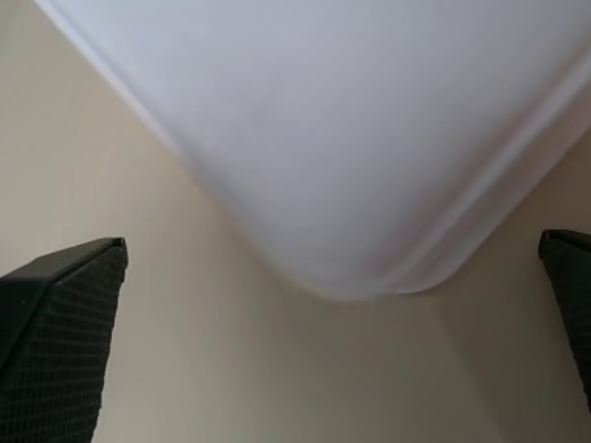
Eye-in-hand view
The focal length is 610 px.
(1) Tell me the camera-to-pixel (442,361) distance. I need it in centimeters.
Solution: Roughly 10 cm.
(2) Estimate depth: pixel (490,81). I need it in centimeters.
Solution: 8 cm from the camera.
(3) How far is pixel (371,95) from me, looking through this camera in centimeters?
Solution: It's roughly 9 cm from the lens.
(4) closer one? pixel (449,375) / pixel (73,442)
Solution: Going with pixel (73,442).
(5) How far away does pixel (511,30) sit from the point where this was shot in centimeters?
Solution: About 8 cm.
